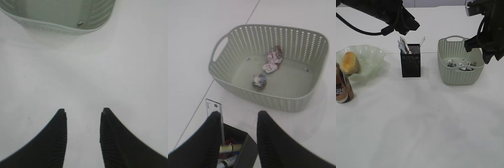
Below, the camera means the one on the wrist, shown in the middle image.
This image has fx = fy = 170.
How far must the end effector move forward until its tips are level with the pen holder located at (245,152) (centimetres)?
Roughly 9.4 cm ahead of the tips.
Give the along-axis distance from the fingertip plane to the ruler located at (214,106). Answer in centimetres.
11.4 cm or so.
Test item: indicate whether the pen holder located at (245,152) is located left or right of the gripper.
The answer is right.
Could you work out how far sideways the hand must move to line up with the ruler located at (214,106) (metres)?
Best guess: 0.033 m to the left.
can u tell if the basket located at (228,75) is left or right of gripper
From what I can see, left.
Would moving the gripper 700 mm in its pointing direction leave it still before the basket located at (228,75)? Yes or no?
no
